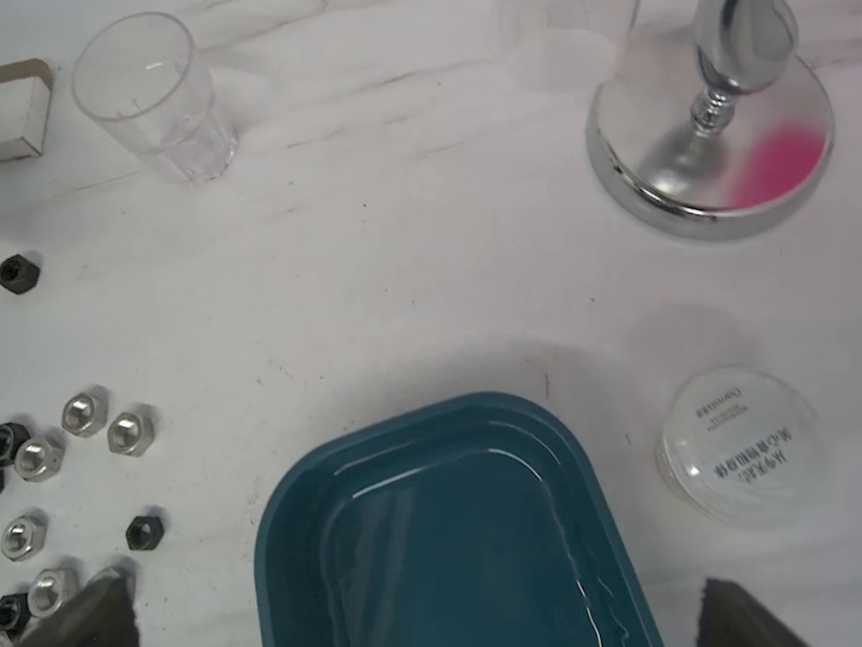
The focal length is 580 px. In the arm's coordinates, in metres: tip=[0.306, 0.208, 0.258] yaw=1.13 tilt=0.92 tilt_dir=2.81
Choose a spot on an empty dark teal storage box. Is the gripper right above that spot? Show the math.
Empty dark teal storage box: pixel (459, 615)
Where the gripper would land: (482, 589)
Error right in the picture ≈ -0.013 m
Error up in the picture ≈ -0.012 m
Picture right, in the arm's axes = (cos(yaw), sin(yaw)) = (cos(1.13), sin(1.13)) = (0.427, 0.904)
Picture up, in the arm's axes = (-sin(yaw), cos(yaw)) = (-0.904, 0.427)
Move = error right × picture right + error up × picture up = -0.013 × (0.427, 0.904) + (-0.012) × (-0.904, 0.427) = (0.005, -0.017) m
Target = tip + move = (0.306, 0.208) + (0.005, -0.017) = (0.311, 0.191) m
Length of the move = √(0.005² + (-0.017)²) = 0.018 m
Lined up (within 0.02 m)? 0.018 < 0.02, so yes
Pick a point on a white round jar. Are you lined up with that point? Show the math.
White round jar: pixel (739, 454)
Where the gripper would land: (482, 589)
Error right in the picture ≈ 0.122 m
Error up in the picture ≈ 0.054 m
Picture right, in the arm's axes = (cos(yaw), sin(yaw)) = (cos(1.13), sin(1.13)) = (0.427, 0.904)
Picture up, in the arm's axes = (-sin(yaw), cos(yaw)) = (-0.904, 0.427)
Move = error right × picture right + error up × picture up = 0.122 × (0.427, 0.904) + 0.054 × (-0.904, 0.427) = (0.003, 0.133) m
Target = tip + move = (0.306, 0.208) + (0.003, 0.133) = (0.309, 0.341) m
Length of the move = √(0.003² + 0.133²) = 0.133 m
Lined up (within 0.02 m)? 0.133 ≥ 0.02, so no
